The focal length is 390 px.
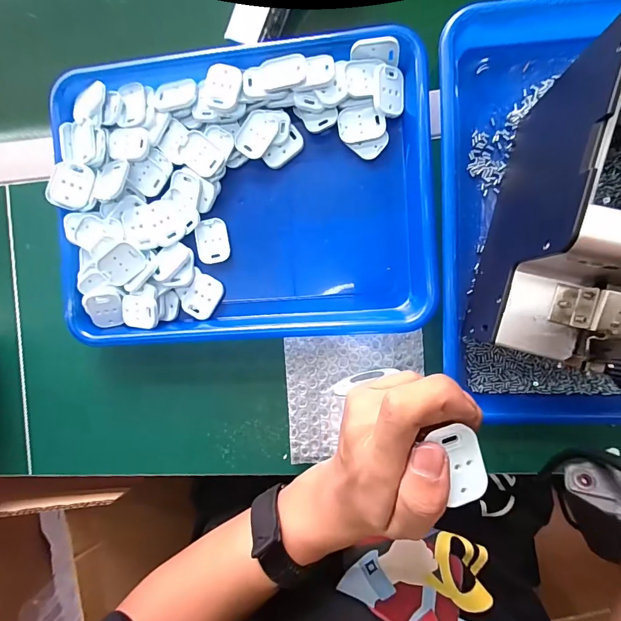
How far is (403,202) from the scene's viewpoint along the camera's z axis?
33.8cm

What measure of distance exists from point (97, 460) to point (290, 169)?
0.349 meters

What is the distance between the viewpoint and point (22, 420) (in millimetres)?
395

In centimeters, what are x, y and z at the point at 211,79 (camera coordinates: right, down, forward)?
(-8.3, -19.4, 32.4)

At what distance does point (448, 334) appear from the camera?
0.317m

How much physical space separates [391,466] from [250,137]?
29.0 cm

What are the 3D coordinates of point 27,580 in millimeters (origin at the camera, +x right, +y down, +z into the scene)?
(-467, 445, 637)

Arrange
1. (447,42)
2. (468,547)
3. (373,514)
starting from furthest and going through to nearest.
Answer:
(468,547) → (447,42) → (373,514)

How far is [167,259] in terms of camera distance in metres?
0.353

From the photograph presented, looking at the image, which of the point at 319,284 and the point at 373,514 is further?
the point at 319,284

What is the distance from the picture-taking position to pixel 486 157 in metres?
0.327

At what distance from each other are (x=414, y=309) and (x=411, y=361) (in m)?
0.050

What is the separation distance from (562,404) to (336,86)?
326 millimetres

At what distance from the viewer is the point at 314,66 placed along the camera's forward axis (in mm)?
319

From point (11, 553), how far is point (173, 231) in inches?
25.41

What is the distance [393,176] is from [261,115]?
0.127 meters

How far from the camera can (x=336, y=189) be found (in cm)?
34.5

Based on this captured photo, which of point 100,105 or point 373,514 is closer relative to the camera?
point 373,514

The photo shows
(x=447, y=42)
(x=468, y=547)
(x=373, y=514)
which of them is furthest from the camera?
(x=468, y=547)

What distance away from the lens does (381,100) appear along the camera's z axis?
31.9 centimetres

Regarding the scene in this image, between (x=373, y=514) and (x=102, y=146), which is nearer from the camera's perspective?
(x=373, y=514)

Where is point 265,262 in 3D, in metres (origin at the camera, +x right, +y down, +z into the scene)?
(-0.041, -0.045, 0.358)

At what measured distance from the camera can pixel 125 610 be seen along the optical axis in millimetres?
285
